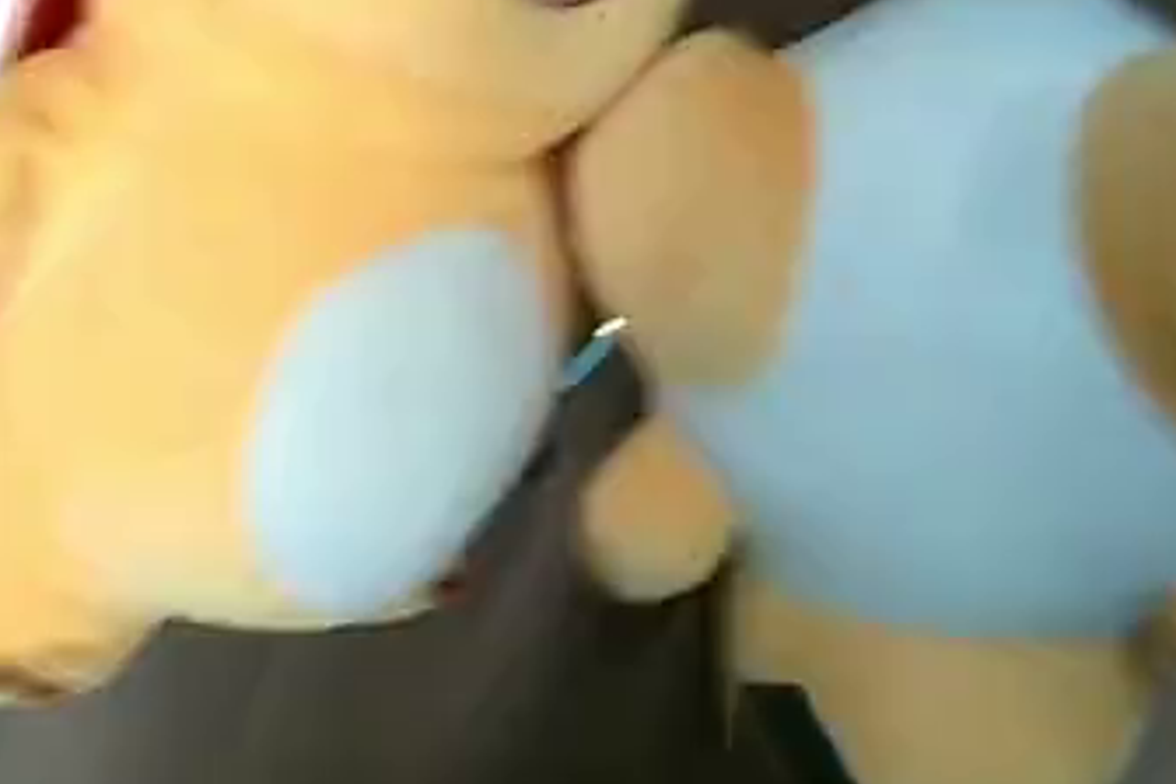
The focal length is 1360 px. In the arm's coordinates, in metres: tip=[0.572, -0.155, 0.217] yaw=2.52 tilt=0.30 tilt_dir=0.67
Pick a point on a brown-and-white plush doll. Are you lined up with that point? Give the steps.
Brown-and-white plush doll: pixel (1006, 355)
Going straight down, the gripper lands at: (429, 299)
Offset right in the image ≈ 0.106 m
Offset up in the image ≈ -0.006 m
Image right, in the arm's axes = (cos(yaw), sin(yaw)) = (cos(2.52), sin(2.52)) = (-0.813, 0.582)
Image up, in the arm's axes = (-sin(yaw), cos(yaw)) = (-0.582, -0.813)
Move = offset right * image right + offset up * image up = 0.106 * (-0.813, 0.582) + (-0.006) * (-0.582, -0.813) = (-0.083, 0.067) m
Target = tip + move = (0.572, -0.155) + (-0.083, 0.067) = (0.489, -0.088) m
Length of the move = sqrt((-0.083)^2 + 0.067^2) = 0.107 m
Lined up (within 0.02 m)? 0.107 >= 0.02, so no
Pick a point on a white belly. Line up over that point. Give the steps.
White belly: pixel (404, 428)
Going straight down, the gripper lands at: (429, 299)
Offset right in the image ≈ -0.004 m
Offset up in the image ≈ -0.024 m
Image right, in the arm's axes = (cos(yaw), sin(yaw)) = (cos(2.52), sin(2.52)) = (-0.813, 0.582)
Image up, in the arm's axes = (-sin(yaw), cos(yaw)) = (-0.582, -0.813)
Move = offset right * image right + offset up * image up = -0.004 * (-0.813, 0.582) + (-0.024) * (-0.582, -0.813) = (0.017, 0.017) m
Target = tip + move = (0.572, -0.155) + (0.017, 0.017) = (0.589, -0.138) m
Length of the move = sqrt(0.017^2 + 0.017^2) = 0.024 m
Lined up to begin with (within 0.02 m)? 0.024 >= 0.02, so no
